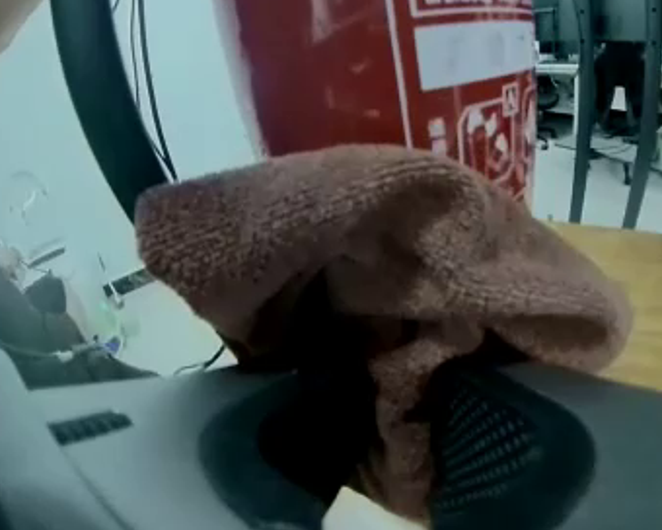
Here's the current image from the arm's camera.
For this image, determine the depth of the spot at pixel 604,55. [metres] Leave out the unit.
1.028
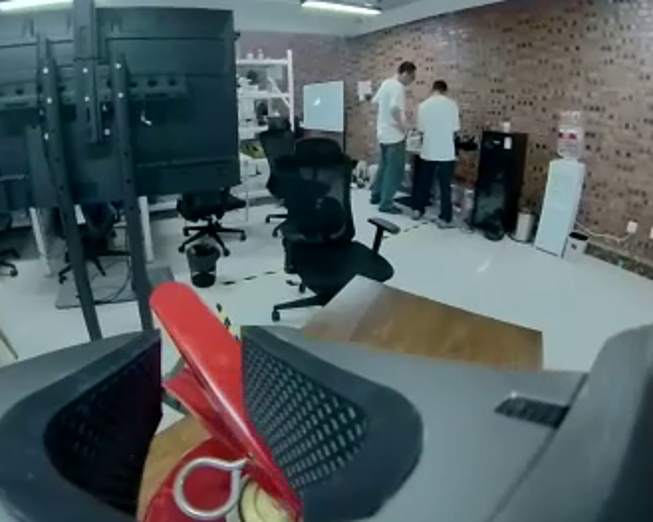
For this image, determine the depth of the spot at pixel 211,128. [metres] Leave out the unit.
0.957
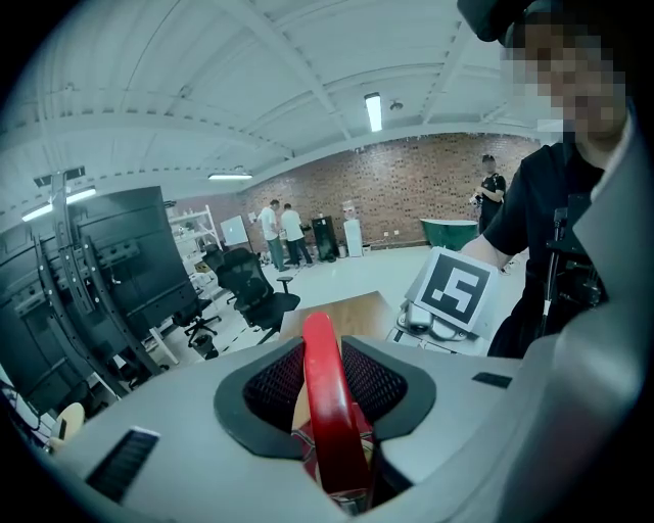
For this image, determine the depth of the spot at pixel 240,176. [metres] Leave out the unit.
3.306
